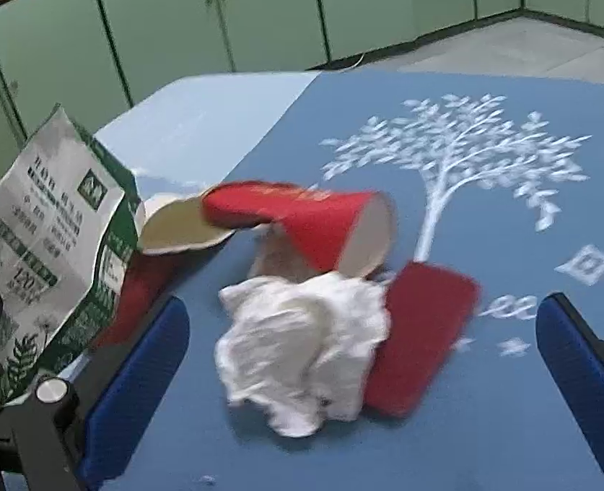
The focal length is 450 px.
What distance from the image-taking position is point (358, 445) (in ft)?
0.564

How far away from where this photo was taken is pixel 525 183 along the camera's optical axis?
26.8 cm

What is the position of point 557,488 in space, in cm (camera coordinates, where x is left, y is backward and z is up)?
(-9.2, -13.1, -9.8)

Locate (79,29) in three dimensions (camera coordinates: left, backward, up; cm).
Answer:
(82.3, -129.3, 71.5)

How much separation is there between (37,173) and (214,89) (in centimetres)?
41.9

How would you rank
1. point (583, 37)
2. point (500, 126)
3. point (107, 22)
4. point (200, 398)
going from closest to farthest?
point (200, 398), point (500, 126), point (107, 22), point (583, 37)

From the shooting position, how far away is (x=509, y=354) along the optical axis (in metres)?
0.184

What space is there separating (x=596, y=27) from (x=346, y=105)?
2.214m

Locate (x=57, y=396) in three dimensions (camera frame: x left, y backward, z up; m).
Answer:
(0.048, -0.074, -0.031)

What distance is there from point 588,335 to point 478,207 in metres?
0.194

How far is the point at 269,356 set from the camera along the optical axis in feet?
0.564

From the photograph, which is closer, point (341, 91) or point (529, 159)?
point (529, 159)

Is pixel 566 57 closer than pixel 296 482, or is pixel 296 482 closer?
pixel 296 482

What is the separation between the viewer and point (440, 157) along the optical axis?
1.025 feet

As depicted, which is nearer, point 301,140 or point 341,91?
point 301,140

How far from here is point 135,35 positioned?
1.426m

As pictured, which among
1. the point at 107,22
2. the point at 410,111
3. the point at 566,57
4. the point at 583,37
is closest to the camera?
the point at 410,111

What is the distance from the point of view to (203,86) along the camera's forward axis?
1.776 feet

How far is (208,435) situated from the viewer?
0.189 metres

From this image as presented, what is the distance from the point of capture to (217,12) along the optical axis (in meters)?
1.508

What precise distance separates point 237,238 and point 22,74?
57.88 inches

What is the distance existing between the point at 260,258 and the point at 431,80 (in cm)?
28.8

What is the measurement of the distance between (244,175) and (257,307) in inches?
7.66
